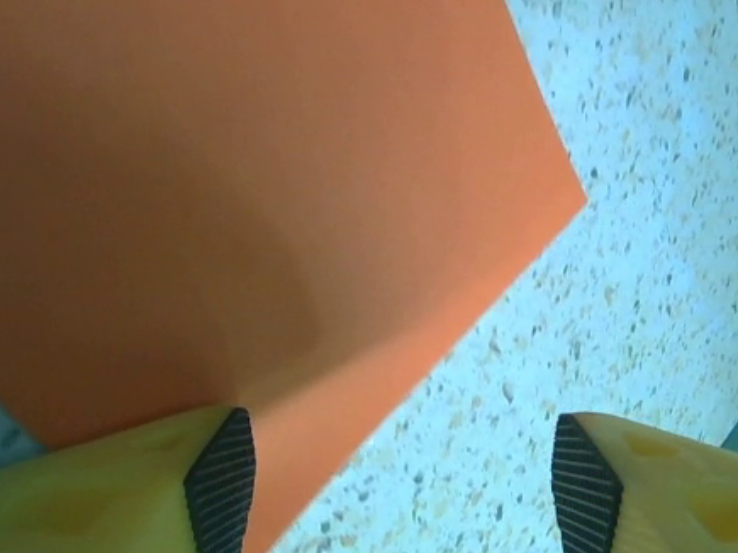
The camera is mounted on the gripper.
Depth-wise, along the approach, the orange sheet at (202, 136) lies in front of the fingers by 1.1 centimetres.
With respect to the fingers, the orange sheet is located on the left.
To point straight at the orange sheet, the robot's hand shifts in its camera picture up.
